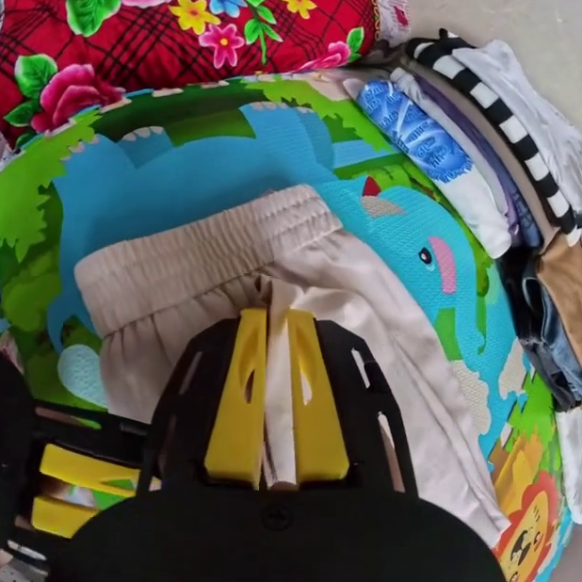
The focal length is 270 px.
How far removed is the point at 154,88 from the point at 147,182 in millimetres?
207

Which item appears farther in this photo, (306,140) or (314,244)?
(306,140)

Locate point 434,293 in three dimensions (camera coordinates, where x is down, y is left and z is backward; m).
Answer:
(0.000, -0.215, -0.367)

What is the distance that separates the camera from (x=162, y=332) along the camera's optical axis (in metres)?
0.19

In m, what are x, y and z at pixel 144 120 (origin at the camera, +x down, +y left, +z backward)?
(-0.247, 0.202, -0.300)

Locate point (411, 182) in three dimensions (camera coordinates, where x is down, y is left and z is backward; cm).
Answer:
(-20.4, -22.3, -44.8)

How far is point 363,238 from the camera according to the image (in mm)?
353

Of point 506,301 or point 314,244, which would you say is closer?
point 314,244

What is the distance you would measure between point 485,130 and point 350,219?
0.32m

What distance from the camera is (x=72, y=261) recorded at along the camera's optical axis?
0.727 ft

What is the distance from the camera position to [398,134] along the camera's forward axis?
0.44 m

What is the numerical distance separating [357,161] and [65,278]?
444mm

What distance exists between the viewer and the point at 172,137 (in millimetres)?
305

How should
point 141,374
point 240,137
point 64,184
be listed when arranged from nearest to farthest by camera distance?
1. point 141,374
2. point 64,184
3. point 240,137

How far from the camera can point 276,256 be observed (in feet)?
0.80

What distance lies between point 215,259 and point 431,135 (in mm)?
458

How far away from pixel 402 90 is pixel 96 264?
574mm

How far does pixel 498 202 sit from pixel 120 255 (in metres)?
0.60

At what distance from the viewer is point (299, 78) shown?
0.46 metres

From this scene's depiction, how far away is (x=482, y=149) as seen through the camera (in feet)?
1.24

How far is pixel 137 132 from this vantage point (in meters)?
0.29

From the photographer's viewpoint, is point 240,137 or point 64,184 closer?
point 64,184

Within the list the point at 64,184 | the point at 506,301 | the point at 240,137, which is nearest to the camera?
the point at 64,184
